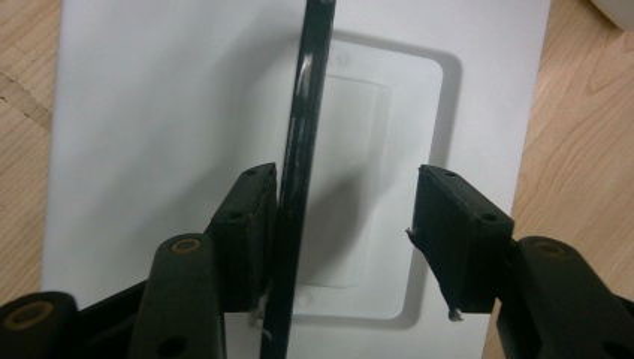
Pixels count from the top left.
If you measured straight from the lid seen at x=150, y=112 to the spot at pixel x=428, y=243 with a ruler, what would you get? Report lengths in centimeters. A string stretched from the lid seen at x=150, y=112 to the spot at pixel x=428, y=243 would measure 11.9 centimetres.
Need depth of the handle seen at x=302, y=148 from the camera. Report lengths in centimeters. Seen from the camera, the handle seen at x=302, y=148 lies at a depth of 8.2 centimetres.
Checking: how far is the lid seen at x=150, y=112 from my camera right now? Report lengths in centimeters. The lid seen at x=150, y=112 has a depth from the camera of 13.5 centimetres.
